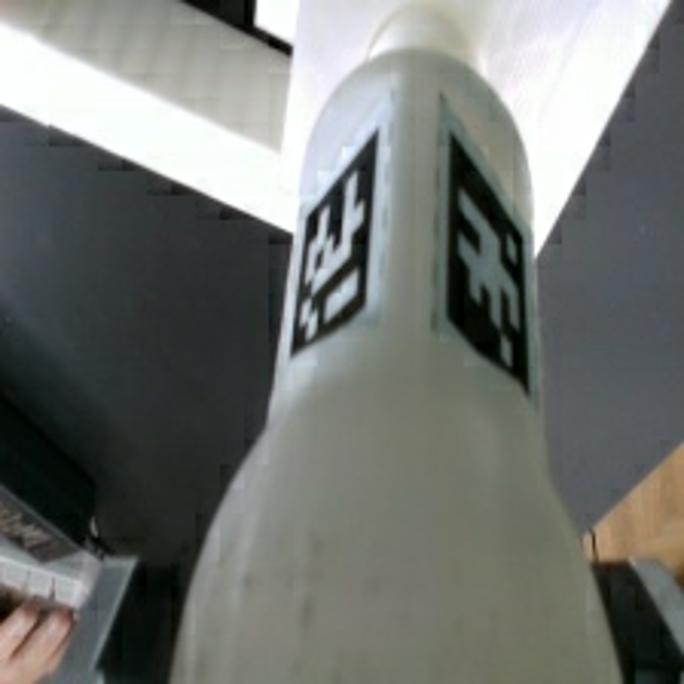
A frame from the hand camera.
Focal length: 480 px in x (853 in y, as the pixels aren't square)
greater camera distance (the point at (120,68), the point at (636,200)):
The point at (636,200).
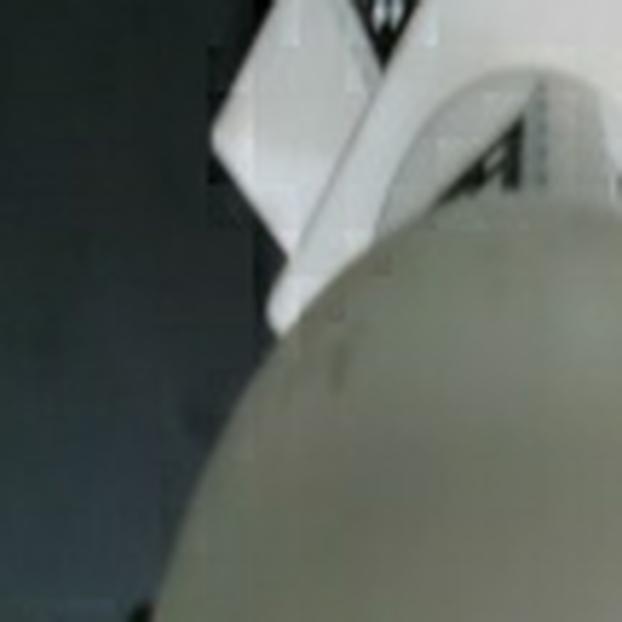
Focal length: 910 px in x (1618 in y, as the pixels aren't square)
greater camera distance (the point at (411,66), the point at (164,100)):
The point at (164,100).
